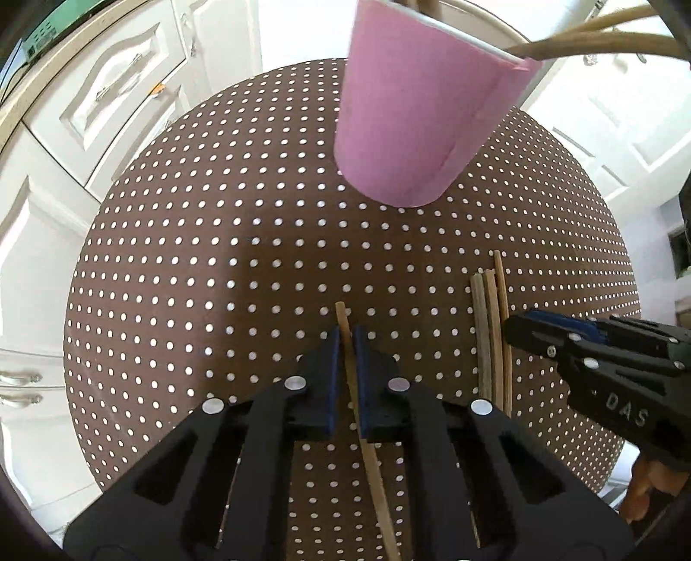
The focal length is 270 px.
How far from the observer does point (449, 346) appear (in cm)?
13.2

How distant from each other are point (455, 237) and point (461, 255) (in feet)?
0.039

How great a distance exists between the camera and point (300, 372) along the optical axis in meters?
0.087

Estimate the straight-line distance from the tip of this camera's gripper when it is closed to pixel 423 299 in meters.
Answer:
0.045

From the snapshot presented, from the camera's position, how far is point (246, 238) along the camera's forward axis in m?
0.135

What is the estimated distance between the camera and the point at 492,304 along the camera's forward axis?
0.139m

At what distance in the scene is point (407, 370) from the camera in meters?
0.126

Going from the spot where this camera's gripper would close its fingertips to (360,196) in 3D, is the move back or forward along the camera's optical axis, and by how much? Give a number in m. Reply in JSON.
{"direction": "forward", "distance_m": 0.021}

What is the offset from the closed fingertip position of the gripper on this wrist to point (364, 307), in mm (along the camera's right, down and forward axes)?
(9, -14, 2)

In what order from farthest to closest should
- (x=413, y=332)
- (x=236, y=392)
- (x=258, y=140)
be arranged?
(x=258, y=140) > (x=413, y=332) > (x=236, y=392)

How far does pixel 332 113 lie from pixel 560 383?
0.852 ft

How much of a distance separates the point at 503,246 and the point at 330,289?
11.7cm

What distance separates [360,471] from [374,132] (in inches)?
6.52

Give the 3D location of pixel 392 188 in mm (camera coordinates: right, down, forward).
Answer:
(24, -42, 137)

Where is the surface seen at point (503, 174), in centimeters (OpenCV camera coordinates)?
(12.4, -7.3, 17.6)

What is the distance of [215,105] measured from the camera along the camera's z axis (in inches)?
6.33

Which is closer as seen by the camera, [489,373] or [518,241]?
[489,373]

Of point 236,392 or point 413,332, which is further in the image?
point 413,332

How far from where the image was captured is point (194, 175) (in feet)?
0.467

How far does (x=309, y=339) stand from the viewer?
0.125 meters

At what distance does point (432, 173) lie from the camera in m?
0.120

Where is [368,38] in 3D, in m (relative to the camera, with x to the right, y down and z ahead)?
(0.008, -0.082, 0.070)

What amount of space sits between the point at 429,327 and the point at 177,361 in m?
0.135

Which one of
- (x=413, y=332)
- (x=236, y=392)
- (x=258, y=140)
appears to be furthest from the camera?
(x=258, y=140)

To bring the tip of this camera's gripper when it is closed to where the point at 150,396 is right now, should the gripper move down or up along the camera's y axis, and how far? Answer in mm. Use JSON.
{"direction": "down", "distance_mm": 36}

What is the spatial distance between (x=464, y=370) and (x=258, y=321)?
0.113 m
